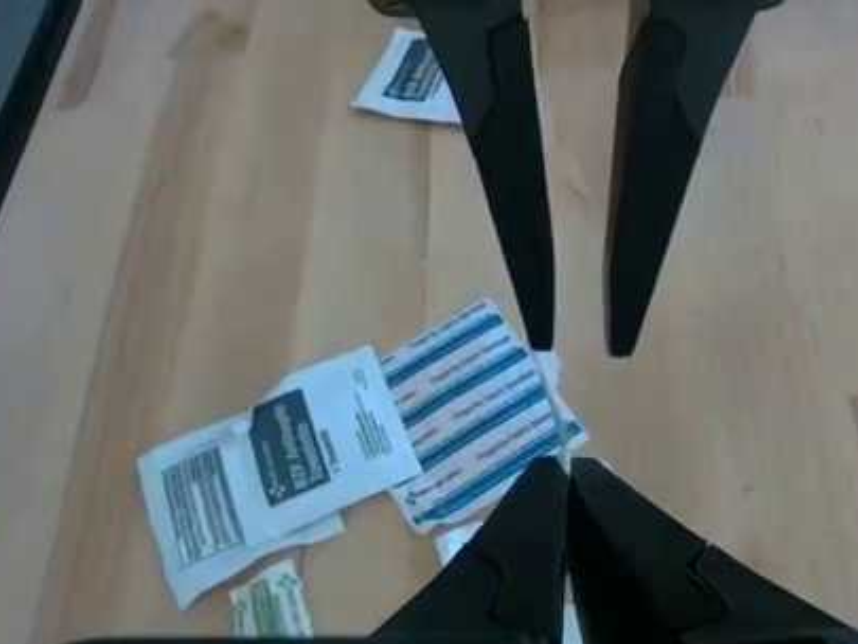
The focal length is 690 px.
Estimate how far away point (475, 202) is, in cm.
25.6
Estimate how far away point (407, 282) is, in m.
0.244
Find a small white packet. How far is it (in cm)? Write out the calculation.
Pixel: (270, 600)
Edge pixels: (233, 606), (304, 597)
Span in the image = √((304 − 233)² + (606 − 597)²) = 72 px
True span ≈ 2.1 cm
Distance from the camera = focal length × true span ÷ span in the image = 690 × 2.1 ÷ 72 = 20.1 cm
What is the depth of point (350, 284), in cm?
24.6
